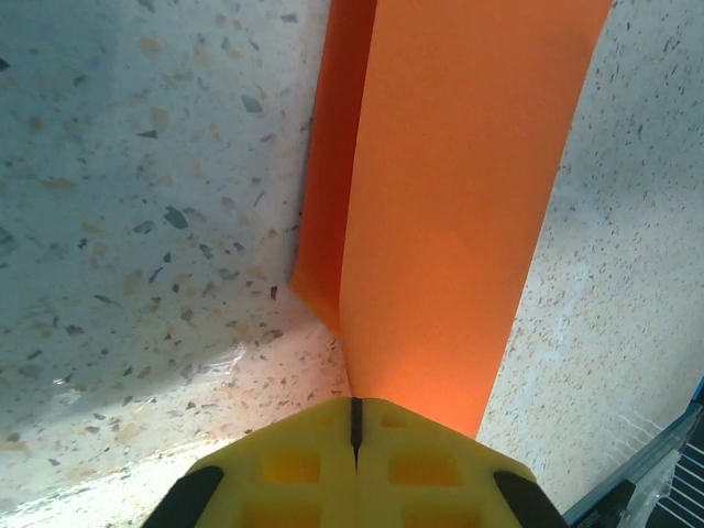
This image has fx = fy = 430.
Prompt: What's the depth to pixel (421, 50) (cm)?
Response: 10.1 centimeters

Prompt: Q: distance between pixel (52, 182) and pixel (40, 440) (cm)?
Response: 5.1 centimeters

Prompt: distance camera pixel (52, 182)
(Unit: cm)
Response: 6.9 centimeters

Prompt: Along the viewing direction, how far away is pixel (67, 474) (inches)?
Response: 3.5 inches

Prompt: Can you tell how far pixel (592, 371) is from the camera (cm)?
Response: 25.6 centimeters

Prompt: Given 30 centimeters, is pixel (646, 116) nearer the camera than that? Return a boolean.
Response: true

